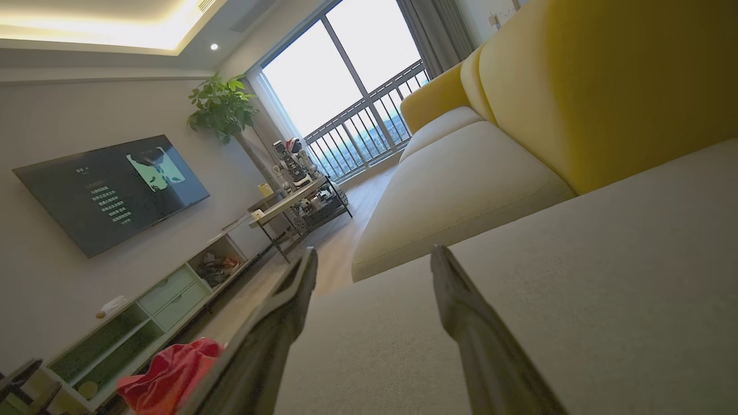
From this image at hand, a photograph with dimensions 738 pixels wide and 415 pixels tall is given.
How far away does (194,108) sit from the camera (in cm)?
330.6

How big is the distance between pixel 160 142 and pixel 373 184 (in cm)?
223.2

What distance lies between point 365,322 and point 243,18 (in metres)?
4.093

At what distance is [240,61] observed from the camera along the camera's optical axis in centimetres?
376.3

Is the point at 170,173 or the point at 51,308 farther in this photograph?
the point at 170,173

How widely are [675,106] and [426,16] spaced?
3.454m

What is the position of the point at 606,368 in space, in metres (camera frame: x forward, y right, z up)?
(0.201, 0.172, -0.100)

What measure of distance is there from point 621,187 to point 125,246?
2.913 m

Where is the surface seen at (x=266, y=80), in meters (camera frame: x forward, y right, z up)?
(3.997, -1.462, 2.127)

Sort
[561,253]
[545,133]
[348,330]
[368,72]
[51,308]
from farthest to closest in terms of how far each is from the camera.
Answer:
[368,72] → [51,308] → [545,133] → [348,330] → [561,253]

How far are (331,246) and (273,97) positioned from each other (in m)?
2.894

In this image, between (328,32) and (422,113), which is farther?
(328,32)

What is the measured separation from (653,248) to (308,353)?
16.98 inches

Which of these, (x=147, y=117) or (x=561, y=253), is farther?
(x=147, y=117)

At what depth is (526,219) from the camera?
0.434 meters

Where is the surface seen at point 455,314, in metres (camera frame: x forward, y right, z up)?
(0.077, 0.023, -0.023)

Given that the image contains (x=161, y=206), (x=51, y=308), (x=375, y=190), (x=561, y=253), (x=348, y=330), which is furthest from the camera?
(x=375, y=190)

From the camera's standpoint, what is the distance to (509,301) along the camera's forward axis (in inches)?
11.81

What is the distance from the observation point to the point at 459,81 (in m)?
2.490

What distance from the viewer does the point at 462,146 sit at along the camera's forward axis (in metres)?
1.137

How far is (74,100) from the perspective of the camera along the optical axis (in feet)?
7.396

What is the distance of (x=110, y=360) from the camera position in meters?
1.757

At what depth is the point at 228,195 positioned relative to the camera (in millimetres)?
3250
